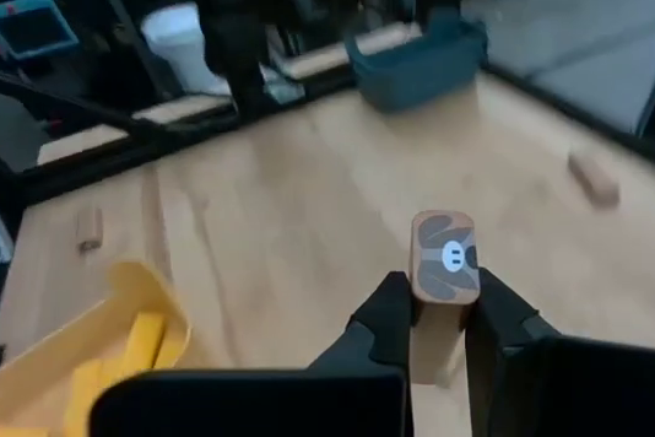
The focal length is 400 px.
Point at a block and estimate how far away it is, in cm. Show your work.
Position in the image: (146, 334)
Opposite edges: (126, 341), (157, 351)
Apparent span = √((157 − 126)² + (351 − 341)²) = 33 px
Real span ≈ 3.0 cm
Depth = focal length × real span / apparent span = 400 × 3.0 / 33 = 36.4 cm
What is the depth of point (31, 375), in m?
0.339
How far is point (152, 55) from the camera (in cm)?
249.4
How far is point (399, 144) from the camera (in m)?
0.557
